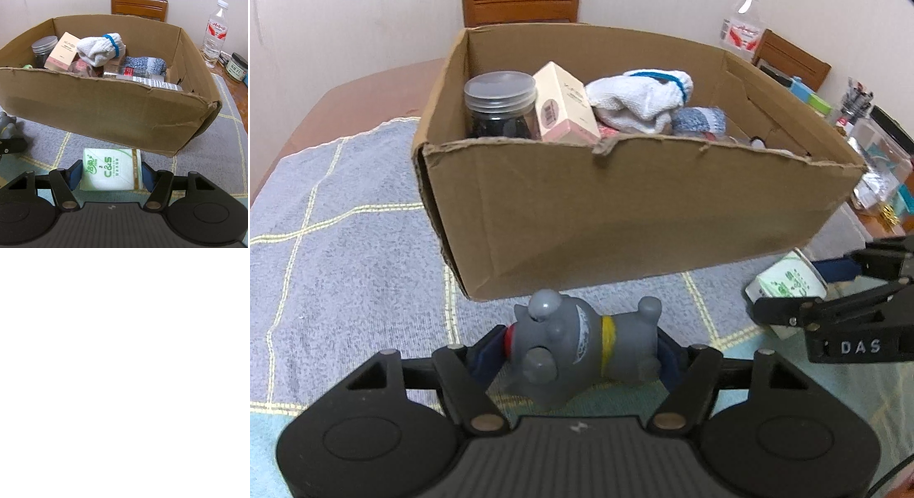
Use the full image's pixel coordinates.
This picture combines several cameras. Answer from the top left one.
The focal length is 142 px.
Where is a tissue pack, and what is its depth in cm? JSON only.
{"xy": [112, 170], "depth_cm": 13.1}
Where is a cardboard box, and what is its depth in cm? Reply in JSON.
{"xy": [97, 110], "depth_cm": 13.3}
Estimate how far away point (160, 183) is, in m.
0.08
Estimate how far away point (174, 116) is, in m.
0.11
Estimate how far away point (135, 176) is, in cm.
13.0
